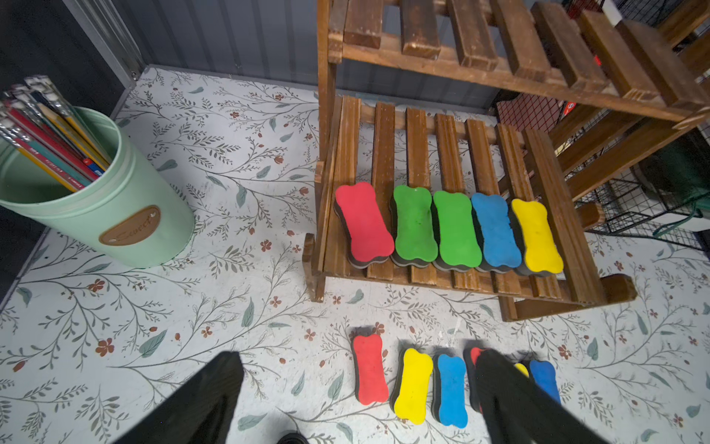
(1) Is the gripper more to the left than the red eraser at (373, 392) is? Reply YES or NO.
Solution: YES.
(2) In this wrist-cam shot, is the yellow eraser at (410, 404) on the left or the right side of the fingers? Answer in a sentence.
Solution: Relative to my fingers, the yellow eraser at (410, 404) is on my right.
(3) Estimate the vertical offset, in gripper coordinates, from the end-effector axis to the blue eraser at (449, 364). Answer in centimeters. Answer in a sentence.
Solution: The TCP, moving up or down in the tool frame to center on the blue eraser at (449, 364), needs to go 20.7 centimeters down.
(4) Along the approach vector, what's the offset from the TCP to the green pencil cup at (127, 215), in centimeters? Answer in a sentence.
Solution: Ignoring sideways offset, the green pencil cup at (127, 215) is ahead of the fingertips along the approach axis by 16.6 centimeters.
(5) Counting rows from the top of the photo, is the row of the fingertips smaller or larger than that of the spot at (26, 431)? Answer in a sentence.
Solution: The row number is smaller for the fingertips.
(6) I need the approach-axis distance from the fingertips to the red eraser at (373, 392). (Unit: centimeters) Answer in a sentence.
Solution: The forward distance from the fingertips along the gripper's pointing direction to the red eraser at (373, 392) is 11.4 centimeters.
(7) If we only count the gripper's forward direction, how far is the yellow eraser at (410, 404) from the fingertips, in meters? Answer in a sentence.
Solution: The remaining forward travel before the fingers are even with the yellow eraser at (410, 404) is 0.108 meters.
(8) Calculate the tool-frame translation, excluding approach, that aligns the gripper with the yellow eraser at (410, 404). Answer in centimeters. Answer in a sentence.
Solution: To line the gripper up with the yellow eraser at (410, 404) in its own frame, it should move 6.6 centimeters to the right and 22.5 centimeters down.
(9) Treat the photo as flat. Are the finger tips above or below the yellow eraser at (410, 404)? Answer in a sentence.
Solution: In the photo, the finger tips are above the yellow eraser at (410, 404).
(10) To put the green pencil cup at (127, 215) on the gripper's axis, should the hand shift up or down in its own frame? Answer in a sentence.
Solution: In gripper coordinates, the vertical direction toward the green pencil cup at (127, 215) is down.
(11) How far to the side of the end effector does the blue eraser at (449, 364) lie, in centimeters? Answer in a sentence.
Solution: The side offset from the fingertips to the blue eraser at (449, 364) works out to 12.1 centimeters to the right.
